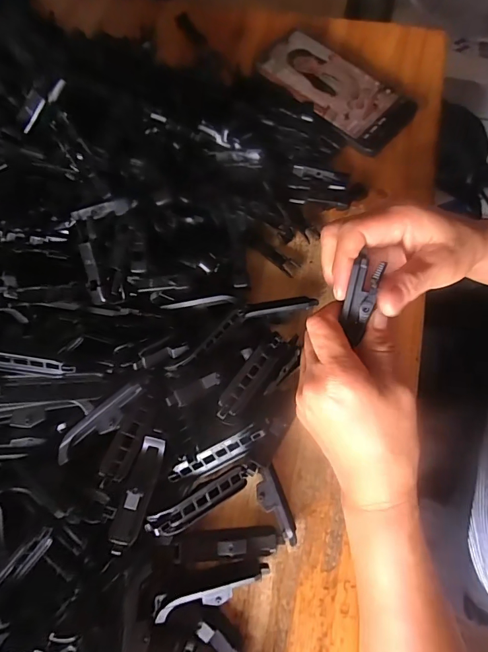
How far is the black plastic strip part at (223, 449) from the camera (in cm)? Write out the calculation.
Edge pixels: (168, 478), (266, 432)
Actual size parallel to the image plane ≈ 7.4 cm
Size in the image = √((266 - 168)² + (478 - 432)²) = 108 px
Focal length ≈ 390 px
Depth = focal length · actual size / size in the image = 390 · 7.4 / 108 = 26.7 cm
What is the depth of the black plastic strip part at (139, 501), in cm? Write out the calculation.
Edge pixels: (156, 437), (113, 552)
Actual size parallel to the image plane ≈ 8.1 cm
Size in the image = √((156 - 113)² + (552 - 437)²) = 123 px
Depth = focal length · actual size / size in the image = 390 · 8.1 / 123 = 25.7 cm
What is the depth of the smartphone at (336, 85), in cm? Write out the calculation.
Edge pixels: (267, 50), (399, 132)
Actual size parallel to the image plane ≈ 15.7 cm
Size in the image = √((399 - 267)² + (132 - 50)²) = 155 px
Depth = focal length · actual size / size in the image = 390 · 15.7 / 155 = 39.5 cm
